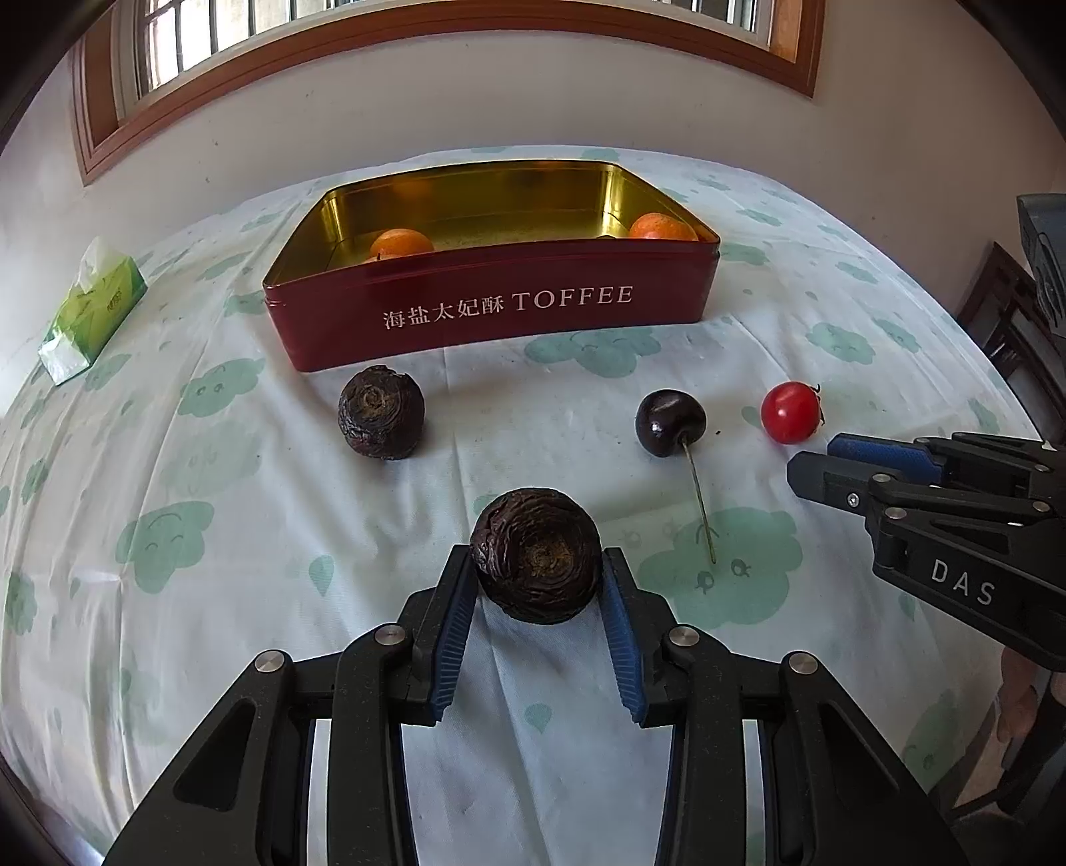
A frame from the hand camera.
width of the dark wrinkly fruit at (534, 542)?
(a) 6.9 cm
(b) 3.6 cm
(b) 3.6 cm

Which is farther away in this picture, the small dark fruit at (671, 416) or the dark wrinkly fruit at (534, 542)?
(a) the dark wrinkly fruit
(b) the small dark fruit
(b) the small dark fruit

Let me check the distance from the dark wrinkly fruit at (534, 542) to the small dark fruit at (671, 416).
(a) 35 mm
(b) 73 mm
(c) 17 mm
(b) 73 mm

